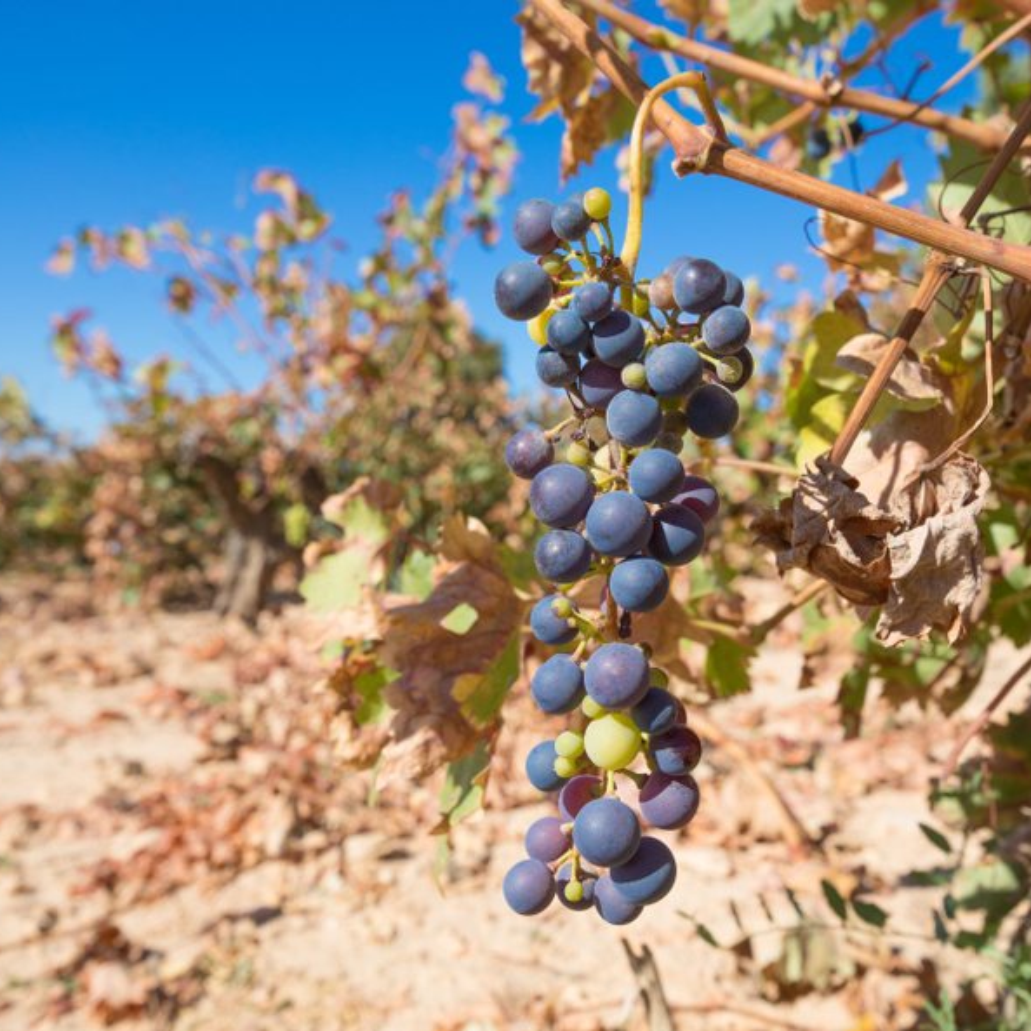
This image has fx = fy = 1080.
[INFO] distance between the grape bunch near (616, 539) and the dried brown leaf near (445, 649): 13.1 centimeters.
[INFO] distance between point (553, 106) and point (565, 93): 1.8 centimeters.
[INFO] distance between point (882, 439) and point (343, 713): 22.5 centimeters.
